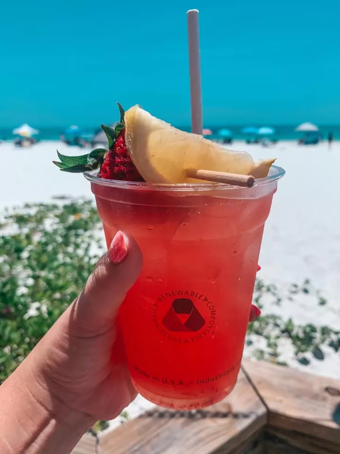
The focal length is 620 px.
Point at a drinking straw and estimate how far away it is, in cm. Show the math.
Location: (195, 72)
Endpoints: (192, 9), (197, 133)
Size in the image = sqrt((197 - 192)**2 + (133 - 9)**2) = 124 px
True size ~ 6.5 cm
Distance = focal length * true size / size in the image = 620 * 6.5 / 124 = 32.5 cm
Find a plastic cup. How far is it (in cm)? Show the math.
Location: (187, 281)
Endpoints: (185, 408), (189, 185)
Size in the image = sqrt((189 - 185)**2 + (408 - 185)**2) = 223 px
True size ~ 10.8 cm
Distance = focal length * true size / size in the image = 620 * 10.8 / 223 = 30.0 cm
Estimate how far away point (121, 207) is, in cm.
29.0
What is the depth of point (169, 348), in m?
0.306
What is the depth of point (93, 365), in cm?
34.9
